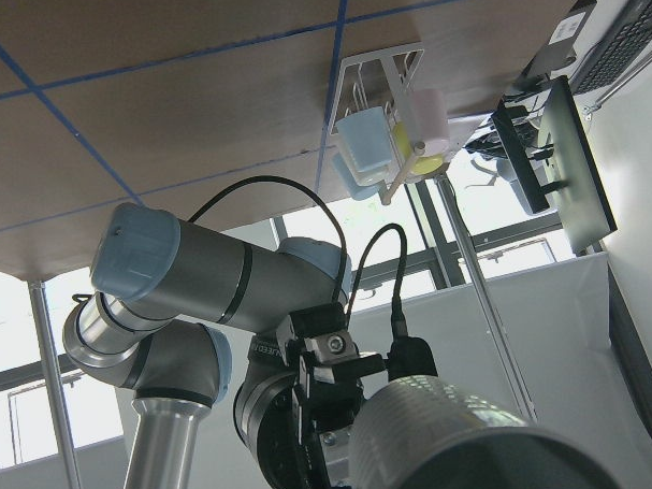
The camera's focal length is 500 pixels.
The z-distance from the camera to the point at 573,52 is 108.9 cm.
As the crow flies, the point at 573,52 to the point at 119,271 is 108.9 cm.
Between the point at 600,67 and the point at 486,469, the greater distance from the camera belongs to the point at 600,67.
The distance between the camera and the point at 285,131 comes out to 92.1 cm.
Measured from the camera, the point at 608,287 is 279.9 cm away.
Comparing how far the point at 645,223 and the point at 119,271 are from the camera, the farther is the point at 645,223.
